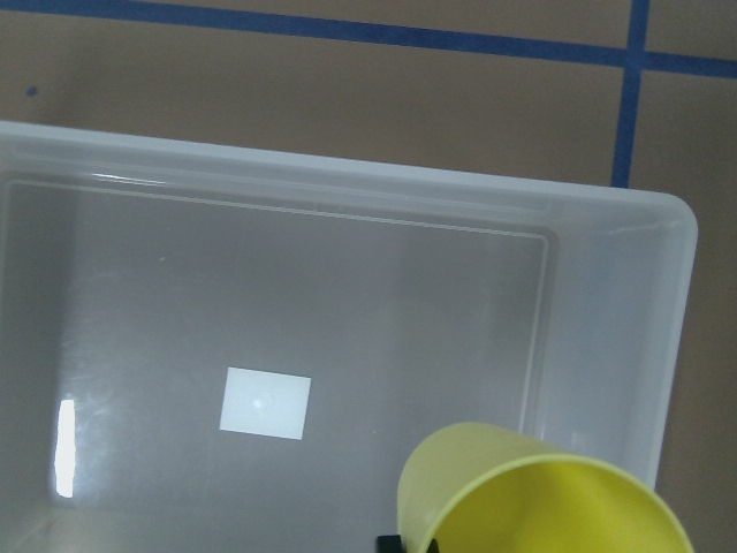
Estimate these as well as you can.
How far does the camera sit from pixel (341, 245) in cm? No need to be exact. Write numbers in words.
Twenty-eight centimetres
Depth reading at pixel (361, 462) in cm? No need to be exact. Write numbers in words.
Twenty-nine centimetres
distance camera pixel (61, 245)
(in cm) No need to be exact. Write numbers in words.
Twenty-eight centimetres
